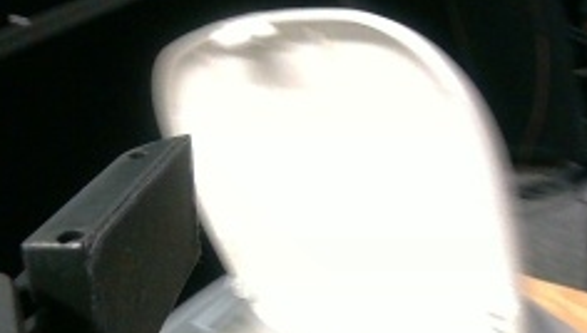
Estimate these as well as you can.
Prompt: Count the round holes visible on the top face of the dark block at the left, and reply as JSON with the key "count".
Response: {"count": 2}

Prompt: Please compute the straight-line distance between the lid seen at (349, 209) and the spot at pixel (172, 8). Roughly is fine.
Response: ~118 cm

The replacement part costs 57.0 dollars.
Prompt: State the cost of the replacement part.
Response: The replacement part costs 57.0 dollars.

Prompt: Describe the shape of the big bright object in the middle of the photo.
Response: It is a broad, flat-looking form with a rounded top edge.

Prompt: From the camera, how far is the lid seen at (349, 209)? Roughly is fine.
Response: ~20 cm

Prompt: Does the camera see the spot at pixel (319, 50) at a greater distance than the spot at pixel (63, 331)?
Response: Yes

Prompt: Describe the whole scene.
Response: A large, overexposed white object with a curved upper edge fills the middle of the view, slightly blurred. A dark block, likely part of the gripper, sticks in from the left. The background is mostly black, with a grey patch and a bit of orange-brown surface at the lower right.

